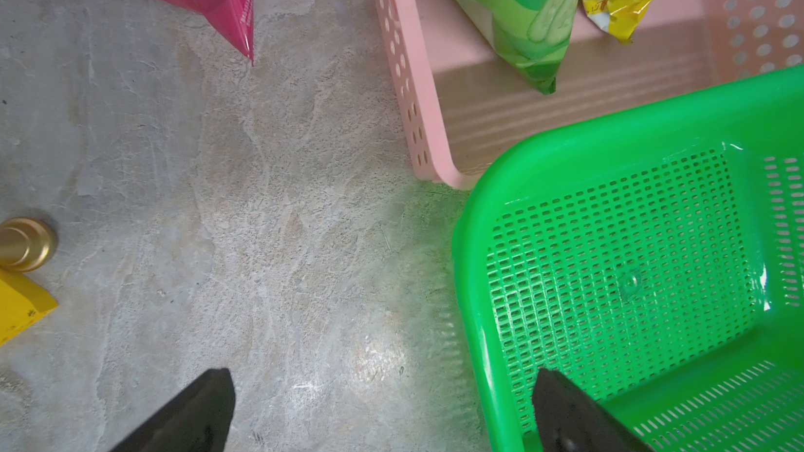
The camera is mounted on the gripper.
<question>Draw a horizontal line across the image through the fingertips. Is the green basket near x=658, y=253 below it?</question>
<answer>no</answer>
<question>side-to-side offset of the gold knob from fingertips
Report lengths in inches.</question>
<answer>8.2 in left</answer>
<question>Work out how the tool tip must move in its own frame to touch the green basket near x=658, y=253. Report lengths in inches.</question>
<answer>9.4 in right; 3.4 in down; 6.7 in forward</answer>
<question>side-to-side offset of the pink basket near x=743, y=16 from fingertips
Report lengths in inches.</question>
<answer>12.0 in right</answer>
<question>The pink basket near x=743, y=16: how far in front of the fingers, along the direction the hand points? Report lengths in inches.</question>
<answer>9.9 in</answer>
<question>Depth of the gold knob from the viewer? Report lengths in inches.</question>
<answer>7.2 in</answer>
